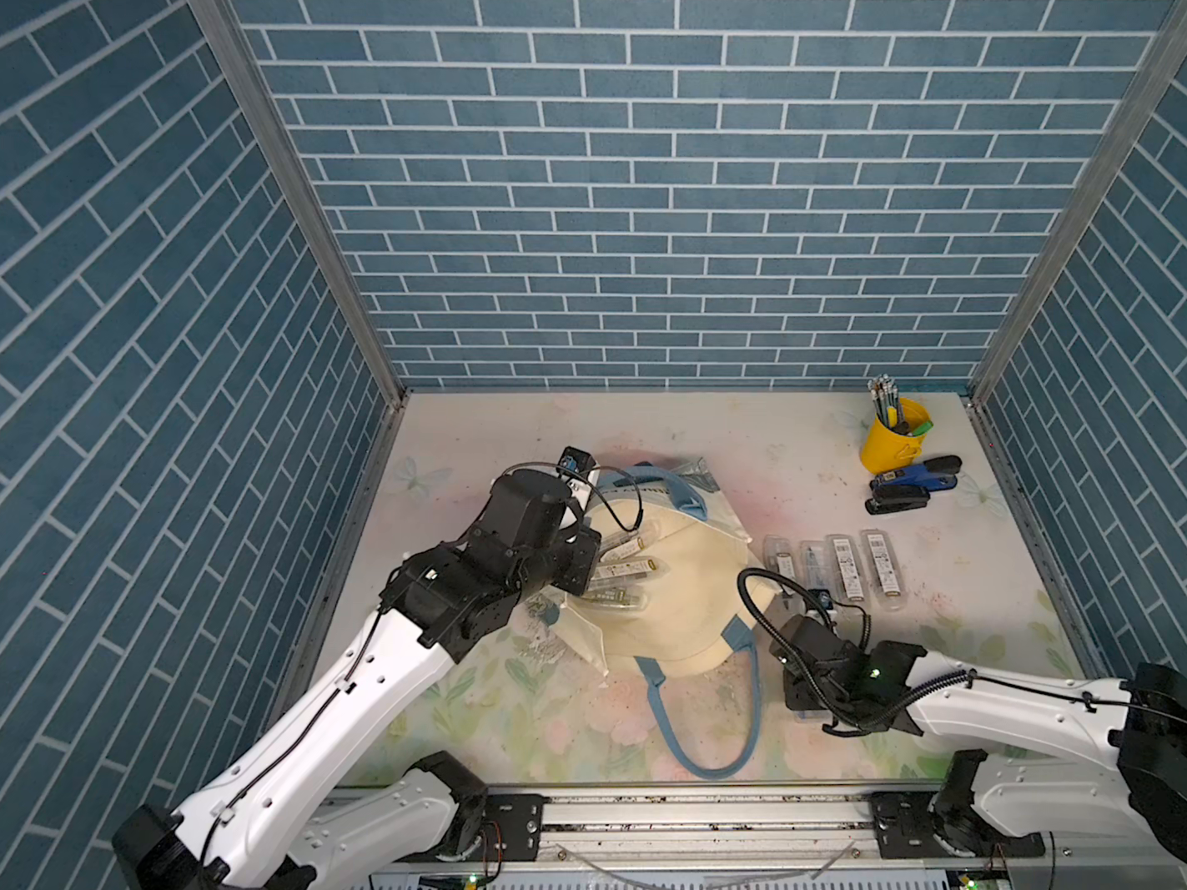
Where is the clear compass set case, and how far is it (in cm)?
(778, 552), 99.3 cm
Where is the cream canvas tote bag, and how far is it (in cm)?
(710, 602), 92.3 cm
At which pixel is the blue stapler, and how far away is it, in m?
(942, 470), 1.076 m
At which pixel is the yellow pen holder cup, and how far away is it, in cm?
(885, 450), 104.6 cm
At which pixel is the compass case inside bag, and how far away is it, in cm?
(607, 571), 93.3 cm
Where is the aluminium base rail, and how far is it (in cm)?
(386, 864), 72.3 cm
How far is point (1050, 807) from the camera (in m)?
0.560
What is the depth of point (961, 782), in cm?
66.2
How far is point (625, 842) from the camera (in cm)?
74.6
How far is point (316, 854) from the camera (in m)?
0.486
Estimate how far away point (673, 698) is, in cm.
85.5
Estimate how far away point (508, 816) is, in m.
0.752
